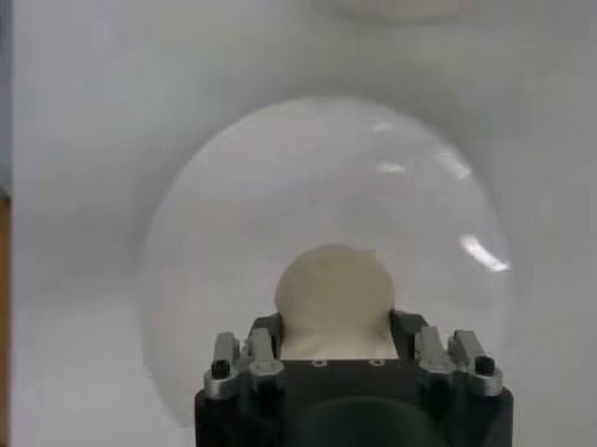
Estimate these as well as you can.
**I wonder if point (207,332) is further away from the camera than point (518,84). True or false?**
False

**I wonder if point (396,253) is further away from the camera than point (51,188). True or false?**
True

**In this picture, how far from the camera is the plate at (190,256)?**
31.5 cm

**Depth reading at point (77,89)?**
30.9 cm

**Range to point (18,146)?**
30.0 cm

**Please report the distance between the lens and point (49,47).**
30.6 cm

